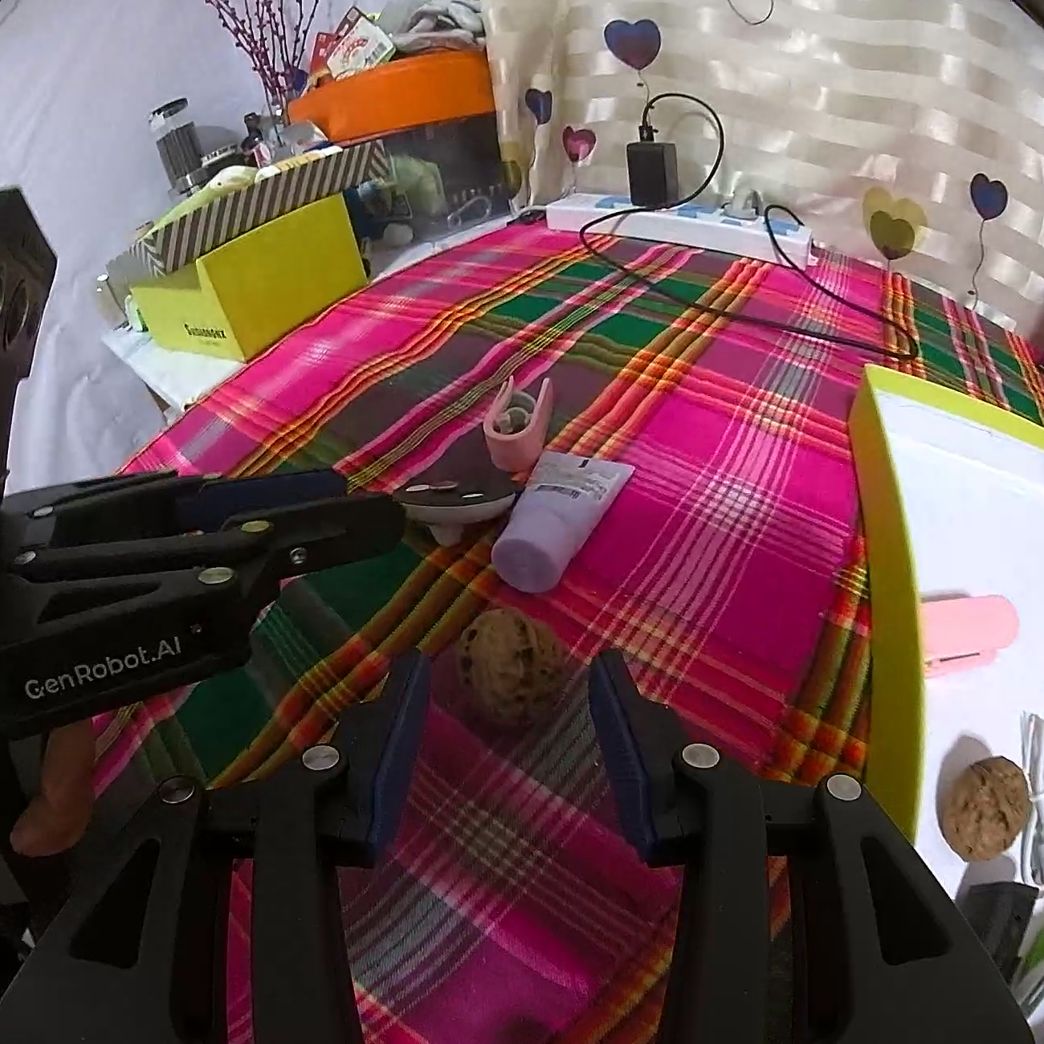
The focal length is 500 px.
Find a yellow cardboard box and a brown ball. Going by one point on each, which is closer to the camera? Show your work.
Yellow cardboard box: pixel (229, 306), depth: about 30.0 cm
Brown ball: pixel (510, 654), depth: about 11.9 cm
Depths: 11.9 < 30.0
Closer: brown ball
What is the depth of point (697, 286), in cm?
29.5
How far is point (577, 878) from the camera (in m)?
0.103
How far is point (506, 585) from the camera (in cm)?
16.3
